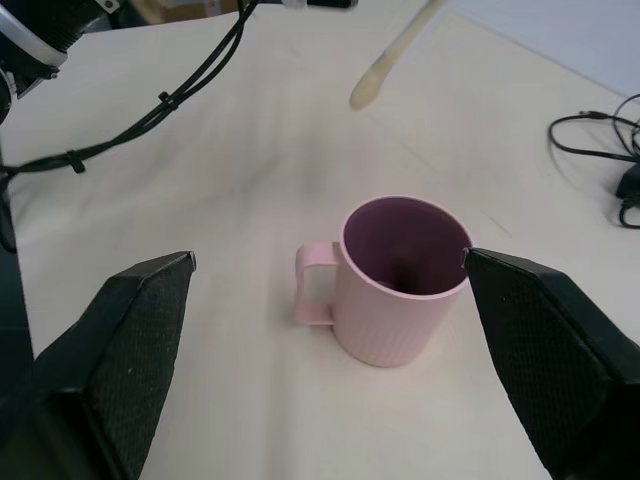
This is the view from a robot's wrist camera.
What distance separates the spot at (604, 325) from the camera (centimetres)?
From the lens, the spot at (604, 325) is about 6.3 centimetres away.
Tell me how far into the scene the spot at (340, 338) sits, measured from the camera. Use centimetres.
Seen from the camera, the spot at (340, 338) lies at a depth of 28.0 centimetres.
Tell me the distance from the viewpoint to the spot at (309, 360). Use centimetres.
From where the picture was taken, the spot at (309, 360) is about 28.4 centimetres away.
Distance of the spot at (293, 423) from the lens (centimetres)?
From the viewpoint of this photo, the spot at (293, 423) is 25.6 centimetres away.
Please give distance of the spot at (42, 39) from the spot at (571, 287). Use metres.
The straight-line distance between the spot at (42, 39) and the spot at (571, 287) is 0.330 metres.
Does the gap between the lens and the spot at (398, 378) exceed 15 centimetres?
Yes.
